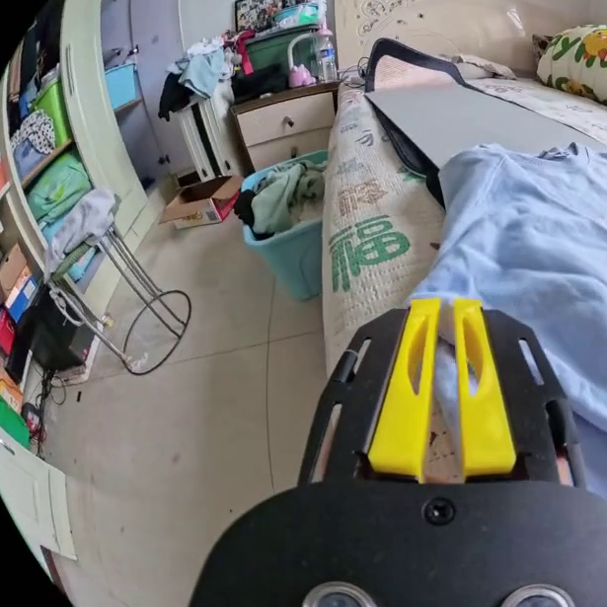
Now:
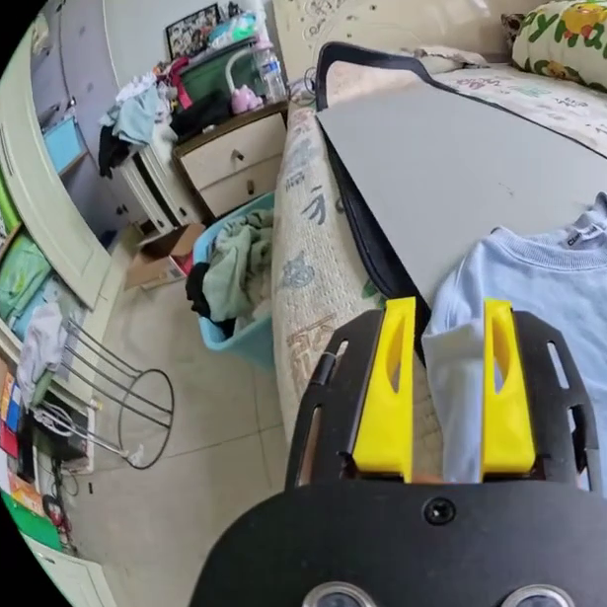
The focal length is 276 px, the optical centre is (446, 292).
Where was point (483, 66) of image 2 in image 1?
[510, 78]
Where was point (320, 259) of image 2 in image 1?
[369, 160]
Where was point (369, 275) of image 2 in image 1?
[404, 164]
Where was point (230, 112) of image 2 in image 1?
[286, 84]
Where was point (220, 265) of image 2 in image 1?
[272, 186]
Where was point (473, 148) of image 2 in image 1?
[487, 120]
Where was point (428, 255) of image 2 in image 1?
[445, 155]
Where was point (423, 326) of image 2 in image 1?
[436, 179]
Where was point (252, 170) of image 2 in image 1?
[298, 137]
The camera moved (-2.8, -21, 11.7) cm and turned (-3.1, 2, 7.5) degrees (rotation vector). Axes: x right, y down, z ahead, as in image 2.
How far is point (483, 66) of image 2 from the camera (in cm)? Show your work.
Same point in image 1: (510, 78)
Lens distortion: too large to triangulate
Depth by eye ≈ 119.6 cm
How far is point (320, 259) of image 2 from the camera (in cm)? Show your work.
Same point in image 1: (369, 160)
Lens distortion: too large to triangulate
Depth by eye ≈ 34.6 cm
